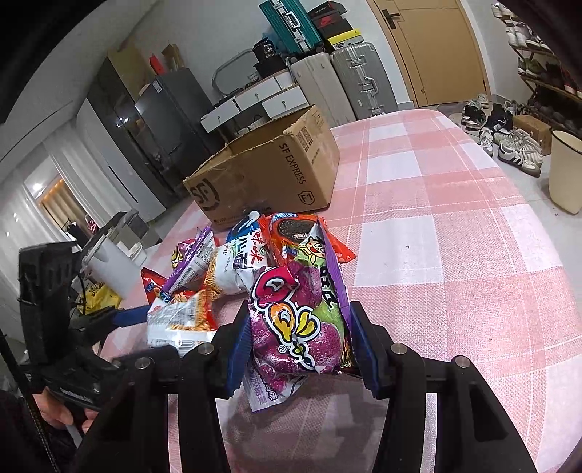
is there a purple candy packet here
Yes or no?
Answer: yes
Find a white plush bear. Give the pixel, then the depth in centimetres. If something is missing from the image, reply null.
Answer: null
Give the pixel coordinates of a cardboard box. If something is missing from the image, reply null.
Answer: (262, 170)
